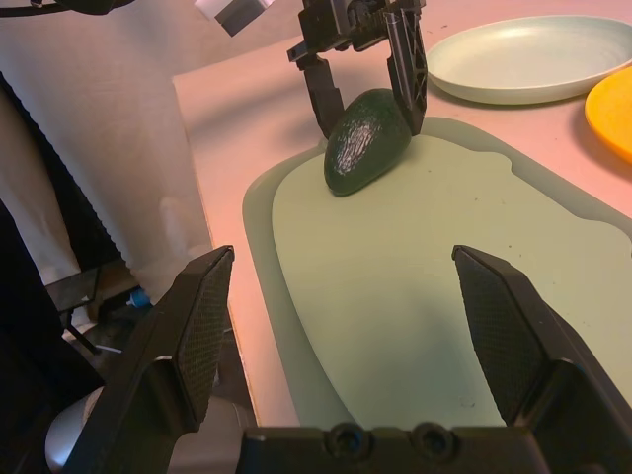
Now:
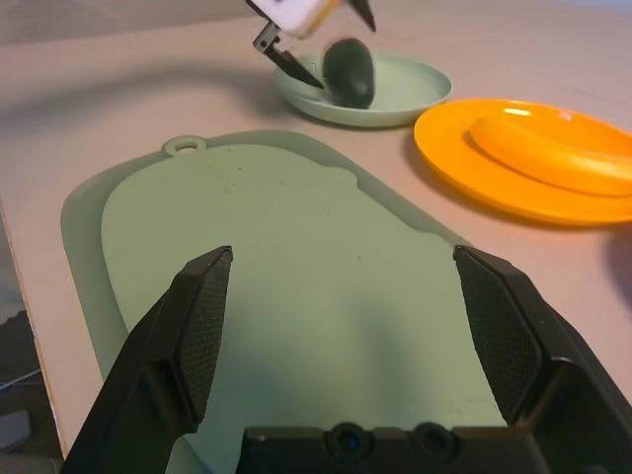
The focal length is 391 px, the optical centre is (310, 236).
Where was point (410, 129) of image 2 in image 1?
[583, 101]
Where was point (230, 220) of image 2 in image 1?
[379, 209]
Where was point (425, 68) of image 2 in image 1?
[609, 22]
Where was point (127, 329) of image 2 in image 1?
[294, 301]
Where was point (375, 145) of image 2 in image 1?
[536, 124]
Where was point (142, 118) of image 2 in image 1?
[302, 118]
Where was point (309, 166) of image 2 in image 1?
[459, 152]
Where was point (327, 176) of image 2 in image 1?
[478, 161]
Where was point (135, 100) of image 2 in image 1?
[296, 101]
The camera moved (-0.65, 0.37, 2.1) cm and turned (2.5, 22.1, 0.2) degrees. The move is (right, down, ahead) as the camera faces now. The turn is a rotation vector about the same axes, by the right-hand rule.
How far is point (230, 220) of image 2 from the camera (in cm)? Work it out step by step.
In image 1: (379, 209)
Lens distortion: small
With the camera's turn undone = (379, 209) rotated by (-2.5, -22.1, -0.2) degrees = (226, 226)
Parallax in y = 226 - 220 = 6 px, too small to triangulate
Depth by eye ~ 27.0 cm
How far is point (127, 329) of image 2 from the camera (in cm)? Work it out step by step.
In image 1: (294, 301)
Lens distortion: small
With the camera's turn undone = (294, 301) rotated by (-2.5, -22.1, -0.2) degrees = (132, 327)
Parallax in x = 132 - 127 = 5 px, too small to triangulate
Depth by eye ~ 20.2 cm
